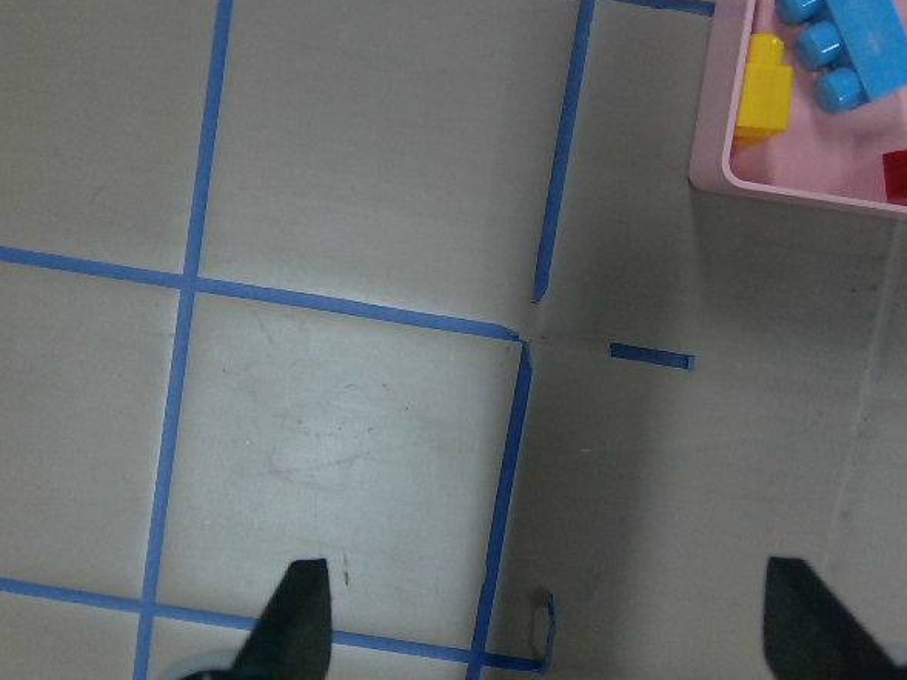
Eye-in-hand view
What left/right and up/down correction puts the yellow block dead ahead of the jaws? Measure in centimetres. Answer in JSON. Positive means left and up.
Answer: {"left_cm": -14.5, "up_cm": 16.4}
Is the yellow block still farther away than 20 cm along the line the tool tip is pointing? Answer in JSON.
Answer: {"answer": true}
